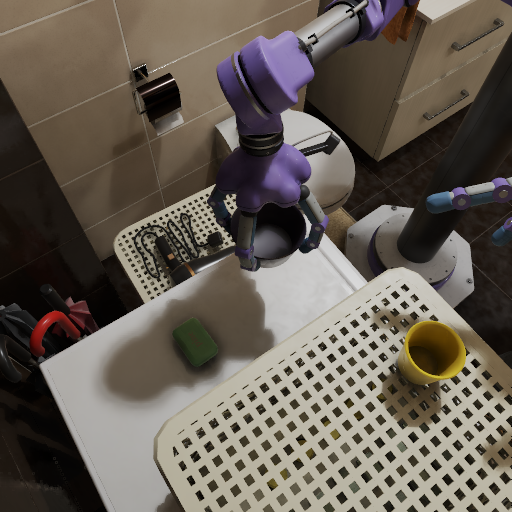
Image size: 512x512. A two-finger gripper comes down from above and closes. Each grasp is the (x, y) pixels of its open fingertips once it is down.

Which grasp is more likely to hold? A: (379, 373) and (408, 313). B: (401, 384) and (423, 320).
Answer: B

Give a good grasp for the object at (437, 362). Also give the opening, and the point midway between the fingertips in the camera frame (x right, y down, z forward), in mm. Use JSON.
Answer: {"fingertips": [[393, 334], [448, 392]], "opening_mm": 90, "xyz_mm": [202, 131, 575]}

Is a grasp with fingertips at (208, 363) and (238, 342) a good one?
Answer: No

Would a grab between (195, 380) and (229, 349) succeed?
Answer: No

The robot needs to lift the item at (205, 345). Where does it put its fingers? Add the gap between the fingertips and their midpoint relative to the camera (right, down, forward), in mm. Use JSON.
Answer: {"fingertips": [[178, 356], [212, 332]], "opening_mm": 74, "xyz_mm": [-109, 160, 848]}

